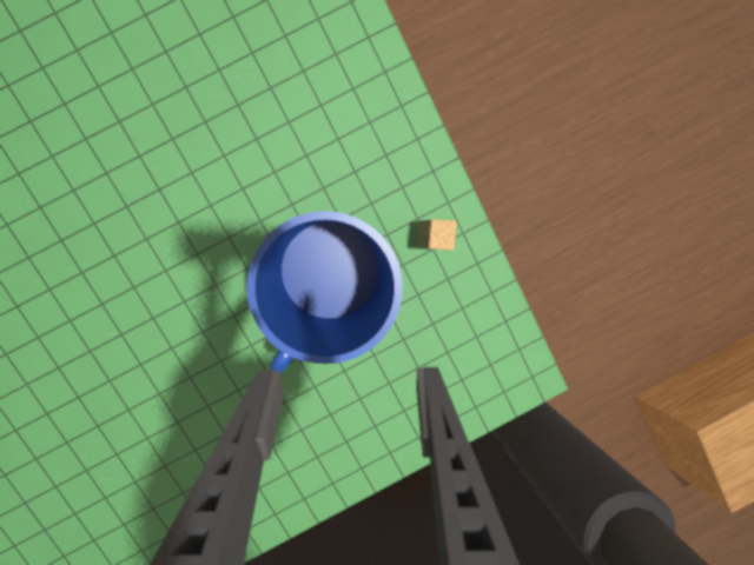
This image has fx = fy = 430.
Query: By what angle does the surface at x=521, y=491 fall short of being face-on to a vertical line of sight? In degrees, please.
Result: 90 deg
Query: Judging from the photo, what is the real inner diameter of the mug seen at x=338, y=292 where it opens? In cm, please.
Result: 8.1 centimetres
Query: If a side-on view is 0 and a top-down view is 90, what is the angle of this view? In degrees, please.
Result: 81 deg
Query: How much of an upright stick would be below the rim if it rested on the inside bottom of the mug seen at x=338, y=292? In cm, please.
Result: 10.9 centimetres
